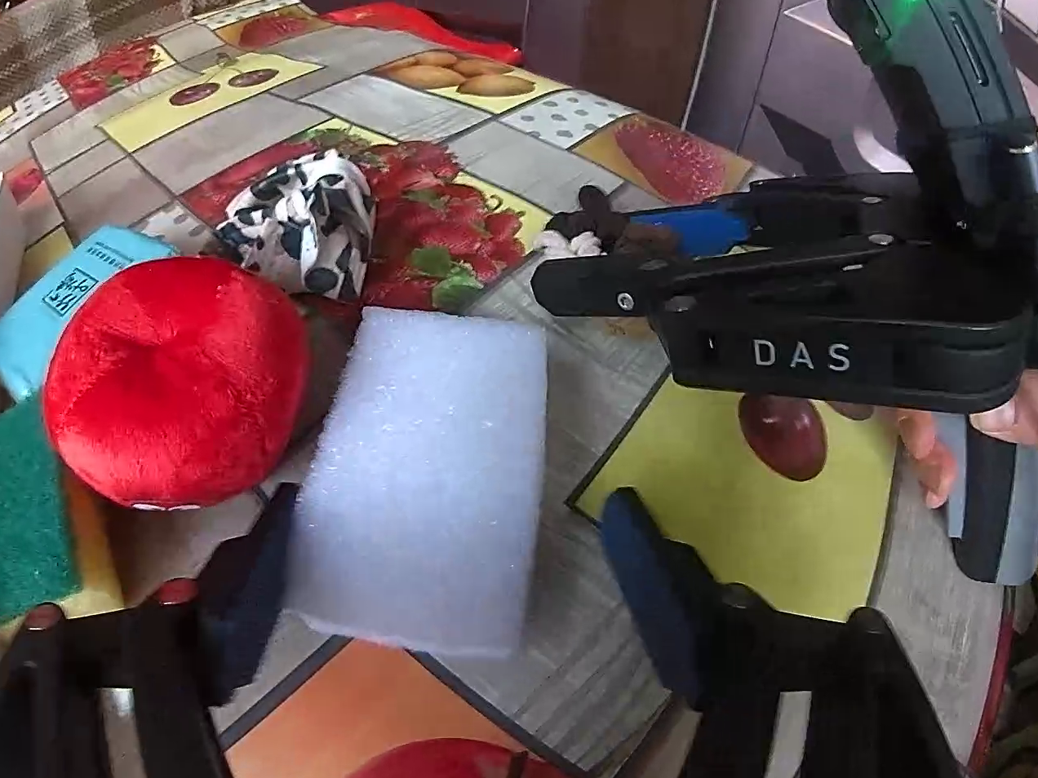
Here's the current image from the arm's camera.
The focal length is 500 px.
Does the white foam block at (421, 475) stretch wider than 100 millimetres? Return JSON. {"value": false}
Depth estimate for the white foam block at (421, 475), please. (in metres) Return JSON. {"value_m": 0.111}
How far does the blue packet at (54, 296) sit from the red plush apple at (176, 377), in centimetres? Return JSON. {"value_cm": 9.0}
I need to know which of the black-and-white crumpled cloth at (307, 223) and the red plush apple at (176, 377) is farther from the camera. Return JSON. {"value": "black-and-white crumpled cloth"}
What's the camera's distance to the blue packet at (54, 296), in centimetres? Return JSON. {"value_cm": 13.1}
